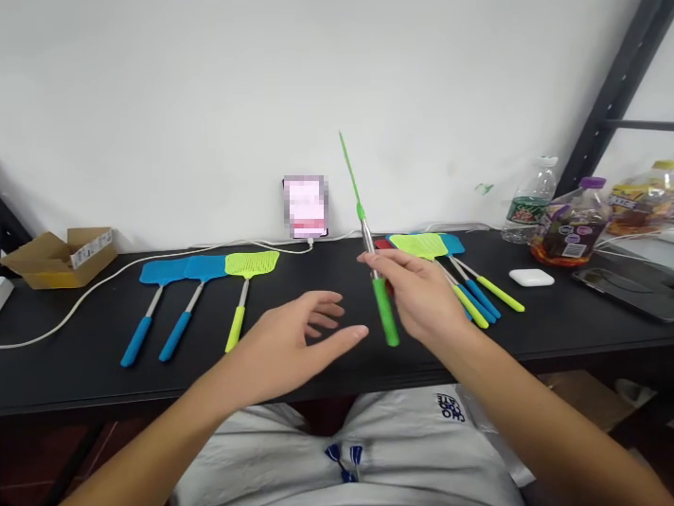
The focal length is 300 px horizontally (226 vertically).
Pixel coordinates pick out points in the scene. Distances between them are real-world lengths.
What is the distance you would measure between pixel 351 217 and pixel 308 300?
0.434m

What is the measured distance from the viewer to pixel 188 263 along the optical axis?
1.945ft

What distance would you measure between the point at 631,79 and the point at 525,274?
484 millimetres

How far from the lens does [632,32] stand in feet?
1.487

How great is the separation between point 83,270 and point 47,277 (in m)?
0.049

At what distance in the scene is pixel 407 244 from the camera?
61.4 centimetres

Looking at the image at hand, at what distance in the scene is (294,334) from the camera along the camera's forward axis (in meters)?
0.250

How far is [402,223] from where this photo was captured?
700mm

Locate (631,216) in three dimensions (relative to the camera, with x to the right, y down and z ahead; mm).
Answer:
(618, -103, 638)

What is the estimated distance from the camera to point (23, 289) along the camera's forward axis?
543mm

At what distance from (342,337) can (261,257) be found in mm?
388

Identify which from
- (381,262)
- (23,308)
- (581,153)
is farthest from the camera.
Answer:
(581,153)

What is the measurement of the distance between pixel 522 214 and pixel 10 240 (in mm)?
1019

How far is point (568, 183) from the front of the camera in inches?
25.66

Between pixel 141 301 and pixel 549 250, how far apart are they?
703mm

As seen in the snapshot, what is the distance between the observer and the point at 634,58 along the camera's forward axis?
47.4 centimetres

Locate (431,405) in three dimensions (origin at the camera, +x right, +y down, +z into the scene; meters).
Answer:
(0.139, 0.293, 0.476)

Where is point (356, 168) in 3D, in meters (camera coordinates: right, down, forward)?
(0.041, -0.235, 0.609)

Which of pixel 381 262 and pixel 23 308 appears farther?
pixel 23 308

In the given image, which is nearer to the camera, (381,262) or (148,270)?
(381,262)

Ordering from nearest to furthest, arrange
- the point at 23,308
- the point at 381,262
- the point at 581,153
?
the point at 381,262
the point at 23,308
the point at 581,153

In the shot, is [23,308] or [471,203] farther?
[471,203]

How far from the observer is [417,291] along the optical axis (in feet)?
0.919
